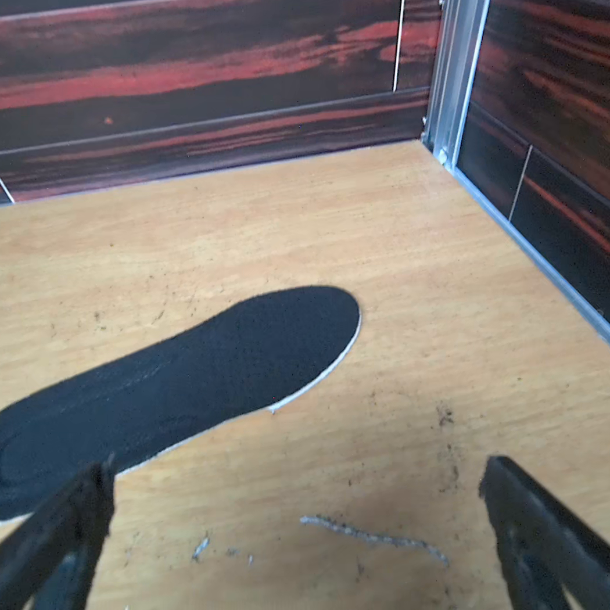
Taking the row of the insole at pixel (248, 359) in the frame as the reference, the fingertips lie below it.
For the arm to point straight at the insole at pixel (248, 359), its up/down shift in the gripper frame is 7 cm down.
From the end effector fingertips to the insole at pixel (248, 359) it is 14 cm.
